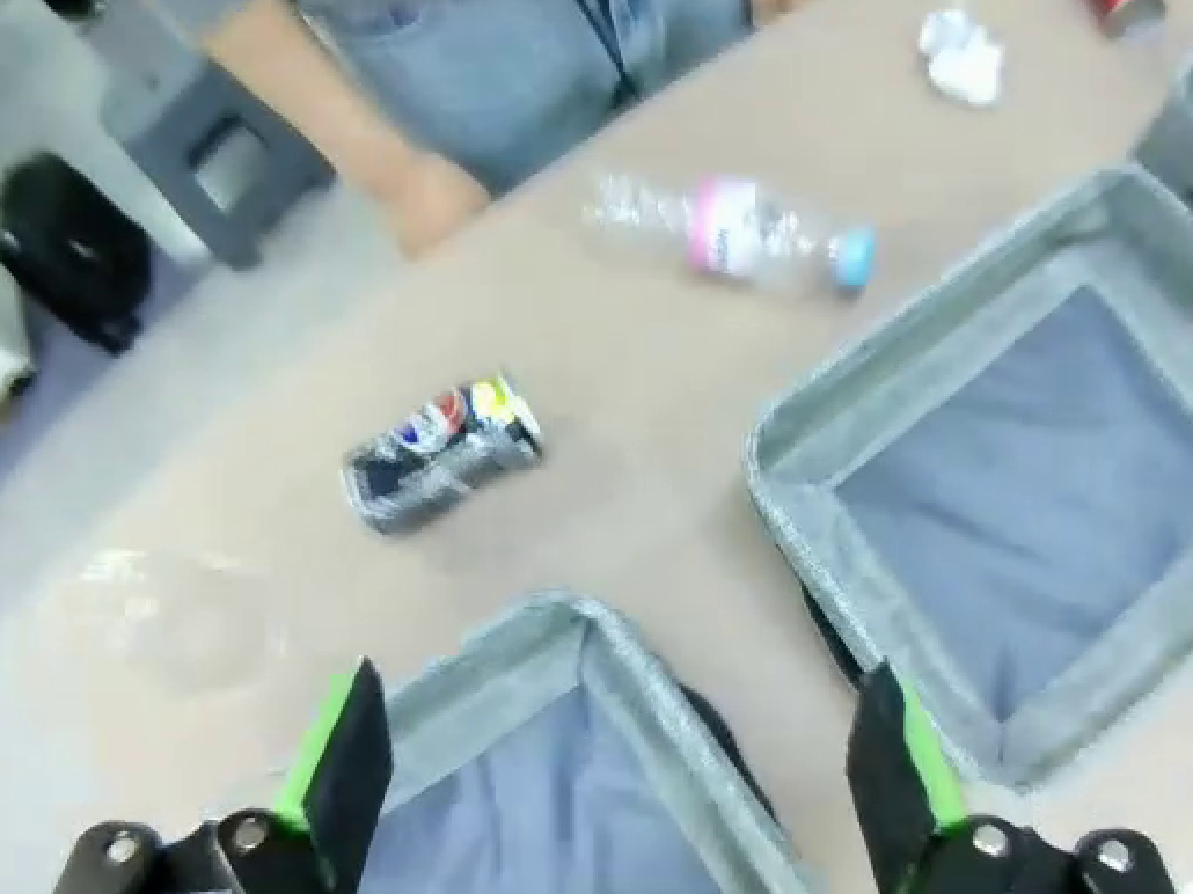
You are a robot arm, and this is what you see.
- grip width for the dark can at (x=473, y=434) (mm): 59
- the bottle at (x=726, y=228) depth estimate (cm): 52.8
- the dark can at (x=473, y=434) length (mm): 119
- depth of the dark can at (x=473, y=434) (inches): 19.2
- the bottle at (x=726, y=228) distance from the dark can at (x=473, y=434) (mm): 216
